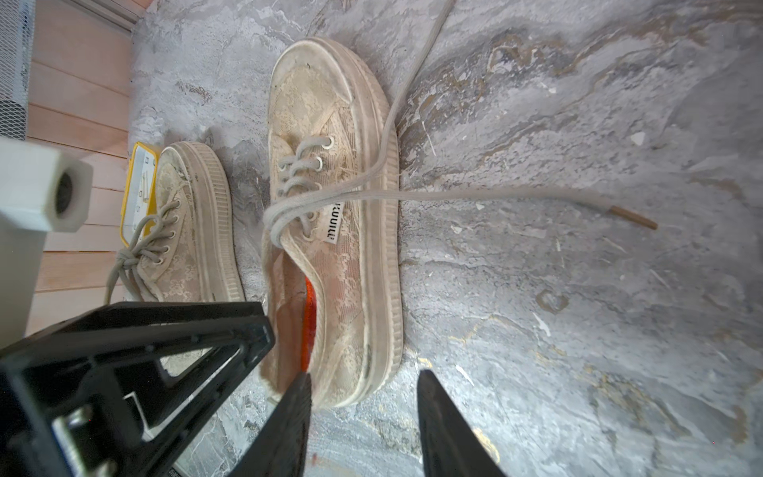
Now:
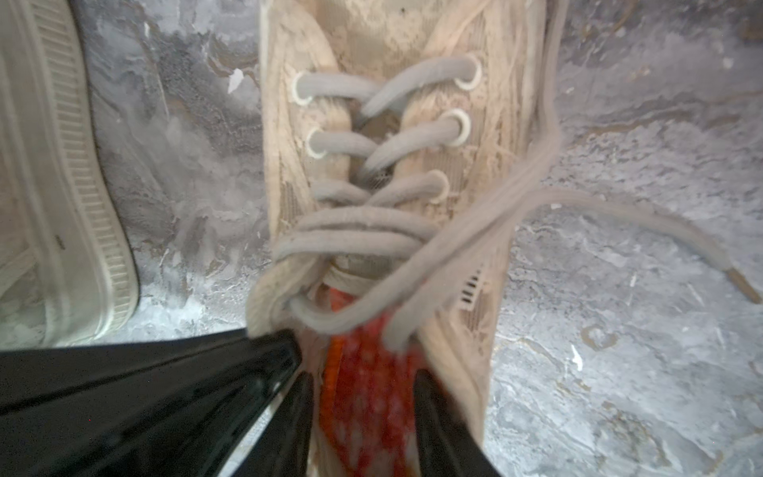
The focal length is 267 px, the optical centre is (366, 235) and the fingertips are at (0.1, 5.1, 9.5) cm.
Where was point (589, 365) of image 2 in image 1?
[555, 329]
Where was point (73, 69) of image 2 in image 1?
[226, 208]
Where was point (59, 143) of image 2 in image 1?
[218, 245]
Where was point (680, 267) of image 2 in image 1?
[590, 226]
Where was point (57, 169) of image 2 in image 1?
[216, 258]
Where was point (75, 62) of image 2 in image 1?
[228, 205]
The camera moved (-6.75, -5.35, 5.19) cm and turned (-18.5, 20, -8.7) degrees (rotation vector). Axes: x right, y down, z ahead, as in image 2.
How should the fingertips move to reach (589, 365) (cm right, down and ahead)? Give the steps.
In image 1: (555, 329)
Lens distortion: small
Corrected for the turn = (555, 329) rotated by (18.5, -20, 8.7) degrees = (425, 248)
Parallax in x = 425 − 589 = -164 px
Pixels from centre = 425 − 366 = 59 px
Depth = (focal length × move right − pixels from centre × move ahead) ÷ parallax = (267 × (-6.75) − 59 × 5.19) ÷ (-164) = (-1802.25 − 306.21) ÷ (-164) = -2108.46 ÷ (-164) = 12.9 cm
Right of the camera ≈ 10.9 cm
Down from the camera ≈ 5.9 cm
From the fingertips = (right, down, depth) − fingertips = (10.9, 5.9, 12.9) − (0.1, 5.1, 9.5) = (10.8, 0.8, 3.4) cm
Between the fingers? no
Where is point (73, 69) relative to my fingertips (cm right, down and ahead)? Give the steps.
In image 1: (226, 208)
Lens distortion: small, but non-square pixels can throw off triangulation
Depth by eye ≈ 16.0 cm
Right of the camera ≈ -17.6 cm
Down from the camera ≈ -9.3 cm
From the fingertips = (right, down, depth) − fingertips = (-17.6, -9.3, 16.0) − (0.1, 5.1, 9.5) = (-17.7, -14.4, 6.5) cm
Between the fingers? no
